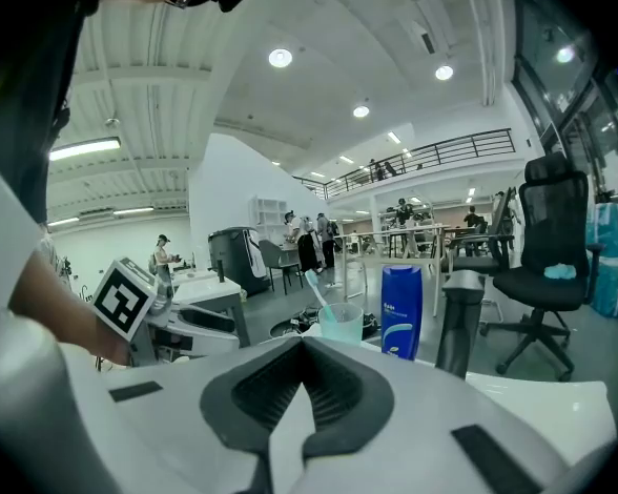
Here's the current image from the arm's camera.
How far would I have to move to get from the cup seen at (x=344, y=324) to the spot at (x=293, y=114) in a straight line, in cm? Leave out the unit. 659.3
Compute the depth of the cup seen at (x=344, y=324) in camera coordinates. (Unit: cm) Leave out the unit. 22.7
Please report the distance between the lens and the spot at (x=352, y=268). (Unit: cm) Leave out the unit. 344.2
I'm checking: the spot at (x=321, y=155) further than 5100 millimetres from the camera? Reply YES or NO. YES
